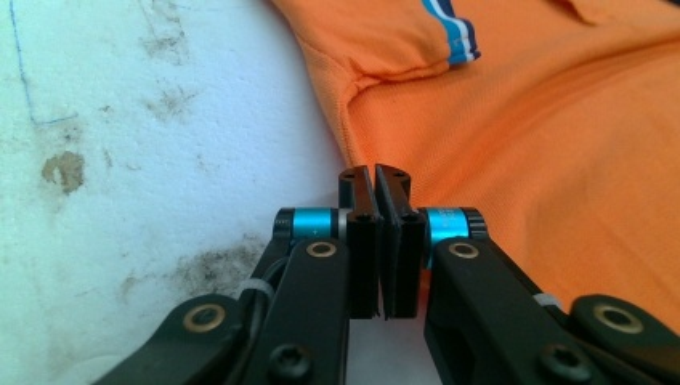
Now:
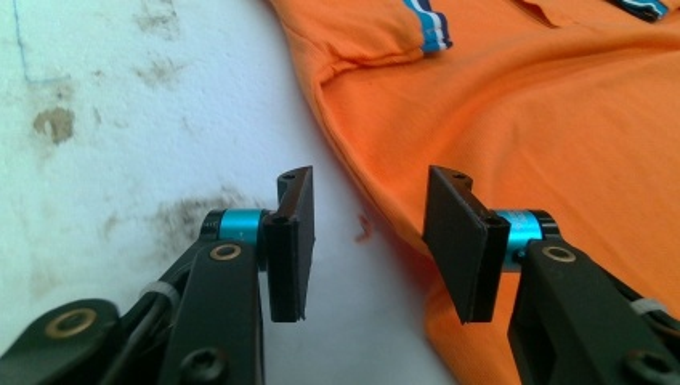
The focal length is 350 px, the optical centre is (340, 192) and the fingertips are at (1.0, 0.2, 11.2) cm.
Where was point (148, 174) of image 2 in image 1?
[164, 223]
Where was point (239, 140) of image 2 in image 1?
[258, 178]
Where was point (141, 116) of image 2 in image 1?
[154, 155]
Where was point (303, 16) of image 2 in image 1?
[321, 29]
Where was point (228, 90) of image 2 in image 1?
[243, 120]
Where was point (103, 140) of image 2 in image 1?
[115, 186]
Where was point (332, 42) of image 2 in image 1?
[354, 57]
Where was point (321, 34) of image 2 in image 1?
[341, 48]
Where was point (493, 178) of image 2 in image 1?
[525, 212]
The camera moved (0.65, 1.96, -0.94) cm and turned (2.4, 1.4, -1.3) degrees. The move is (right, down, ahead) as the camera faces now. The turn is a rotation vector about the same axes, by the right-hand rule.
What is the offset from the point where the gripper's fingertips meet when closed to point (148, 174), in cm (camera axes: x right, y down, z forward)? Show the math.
Same point in image 1: (164, 223)
Lens distortion: small
With the camera's turn undone = (164, 223) rotated by (-2.4, -1.4, 1.3) degrees = (152, 234)
Parallax in y = 234 - 174 = 60 px
Pixels from centre = 234 - 192 = 42 px
Depth = (focal length · move down - pixels from centre · move ahead) / parallax = (350 · 1.96 - 42 · (-0.94)) / 60 = (686 - (-39.48)) / 60 = 725.48 / 60 = 12.1 cm
Right of the camera = (x - centre x) · depth / focal length = (148 - 340) · 12.1 / 350 = -6.6 cm
Down from the camera = (y - centre y) · depth / focal length = (174 - 192) · 12.1 / 350 = -0.6 cm
From the fingertips = (right, down, depth) - fingertips = (-6.6, -0.6, 12.1) - (1.0, 0.2, 11.2) = (-7.6, -0.8, 0.9) cm
Between the fingers? no
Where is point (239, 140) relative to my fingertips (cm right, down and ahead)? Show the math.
Same point in image 1: (258, 178)
Lens distortion: small
With the camera's turn undone = (258, 178) rotated by (-2.4, -1.4, 1.3) degrees = (249, 191)
Parallax in y = 191 - 140 = 51 px
Pixels from centre = 191 - 192 = -1 px
Depth = (focal length · move down - pixels from centre · move ahead) / parallax = (350 · 1.96 - (-1) · (-0.94)) / 51 = (686 - 0.94) / 51 = 685.06 / 51 = 13.4 cm
Right of the camera = (x - centre x) · depth / focal length = (239 - 340) · 13.4 / 350 = -3.9 cm
Down from the camera = (y - centre y) · depth / focal length = (140 - 192) · 13.4 / 350 = -2.0 cm
From the fingertips = (right, down, depth) - fingertips = (-3.9, -2.0, 13.4) - (1.0, 0.2, 11.2) = (-4.9, -2.2, 2.2) cm
Between the fingers? no
